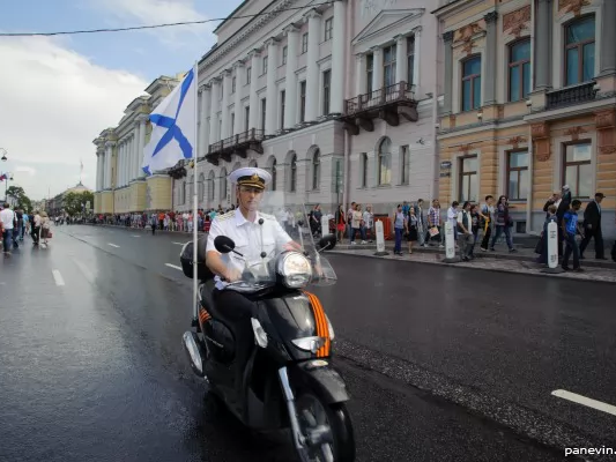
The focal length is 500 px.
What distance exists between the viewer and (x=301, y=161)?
33123 mm

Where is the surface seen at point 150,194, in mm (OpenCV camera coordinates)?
(-21415, -4960, 66927)

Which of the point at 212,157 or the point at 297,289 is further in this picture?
the point at 212,157

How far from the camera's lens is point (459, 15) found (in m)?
22.7

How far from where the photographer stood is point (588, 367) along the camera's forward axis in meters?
4.36

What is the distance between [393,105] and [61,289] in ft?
66.5

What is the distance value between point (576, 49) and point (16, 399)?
20.7 meters

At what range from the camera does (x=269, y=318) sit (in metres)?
2.57

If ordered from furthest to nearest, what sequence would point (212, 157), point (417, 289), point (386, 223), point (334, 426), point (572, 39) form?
point (212, 157) → point (386, 223) → point (572, 39) → point (417, 289) → point (334, 426)

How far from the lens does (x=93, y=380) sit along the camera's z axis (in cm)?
394

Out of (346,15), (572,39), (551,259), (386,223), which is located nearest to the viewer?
(551,259)

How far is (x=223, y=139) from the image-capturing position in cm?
4489

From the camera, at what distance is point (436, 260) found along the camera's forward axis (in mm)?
14755

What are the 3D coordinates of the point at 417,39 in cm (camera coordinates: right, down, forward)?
(556, -970, 2527)

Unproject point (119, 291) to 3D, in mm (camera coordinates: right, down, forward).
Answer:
(-3184, 1025, 8291)

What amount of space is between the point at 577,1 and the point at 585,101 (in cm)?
389

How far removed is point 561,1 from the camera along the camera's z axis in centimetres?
1871

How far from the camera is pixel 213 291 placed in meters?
3.18

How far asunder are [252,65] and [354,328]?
126ft

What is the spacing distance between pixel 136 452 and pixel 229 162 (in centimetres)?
4265

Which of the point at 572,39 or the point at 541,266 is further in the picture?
the point at 572,39

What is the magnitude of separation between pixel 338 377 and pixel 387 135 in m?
25.7

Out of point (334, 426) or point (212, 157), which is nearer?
point (334, 426)
